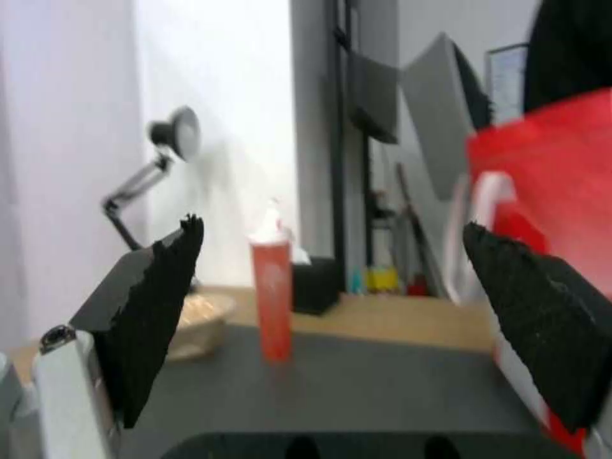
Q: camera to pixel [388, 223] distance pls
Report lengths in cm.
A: 207.6 cm.
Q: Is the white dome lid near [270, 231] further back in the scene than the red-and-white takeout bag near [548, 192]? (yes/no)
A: Yes.
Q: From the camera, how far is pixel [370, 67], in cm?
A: 98.1 cm.
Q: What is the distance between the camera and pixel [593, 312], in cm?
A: 7.5 cm.
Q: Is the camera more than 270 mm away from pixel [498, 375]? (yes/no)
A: Yes.
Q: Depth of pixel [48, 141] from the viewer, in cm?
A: 108.9 cm.
